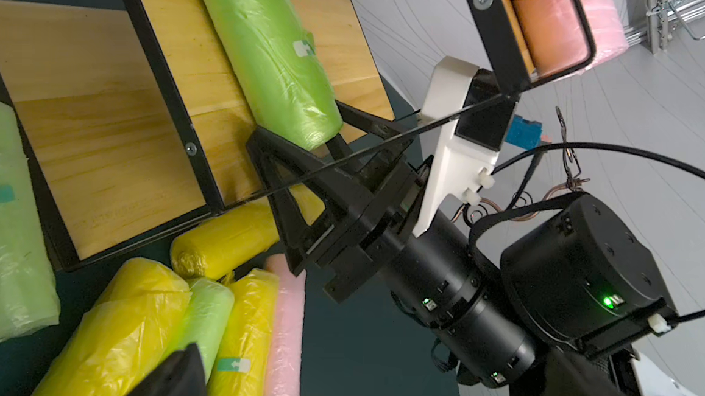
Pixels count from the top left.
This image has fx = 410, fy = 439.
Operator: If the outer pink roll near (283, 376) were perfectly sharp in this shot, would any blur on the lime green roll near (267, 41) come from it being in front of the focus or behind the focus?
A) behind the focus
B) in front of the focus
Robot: B) in front of the focus
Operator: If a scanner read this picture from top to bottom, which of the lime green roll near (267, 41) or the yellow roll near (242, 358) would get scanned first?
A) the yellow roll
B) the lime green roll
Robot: B) the lime green roll
